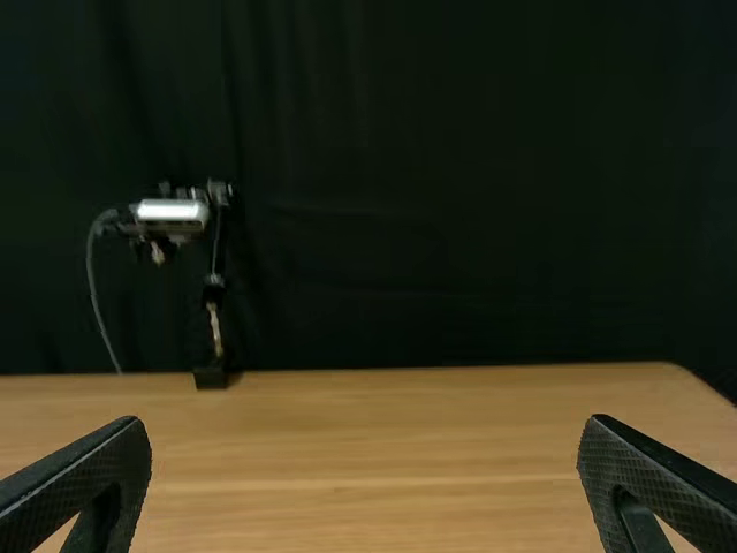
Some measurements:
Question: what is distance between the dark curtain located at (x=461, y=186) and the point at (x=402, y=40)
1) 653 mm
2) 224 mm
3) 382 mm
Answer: 2

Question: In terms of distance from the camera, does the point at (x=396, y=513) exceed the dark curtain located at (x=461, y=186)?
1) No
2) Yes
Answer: 1

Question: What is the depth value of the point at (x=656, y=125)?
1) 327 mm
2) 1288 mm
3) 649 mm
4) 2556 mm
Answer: 3

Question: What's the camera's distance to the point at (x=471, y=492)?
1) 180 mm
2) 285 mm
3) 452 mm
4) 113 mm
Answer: 3

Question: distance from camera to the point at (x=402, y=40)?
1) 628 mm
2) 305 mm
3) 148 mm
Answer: 1

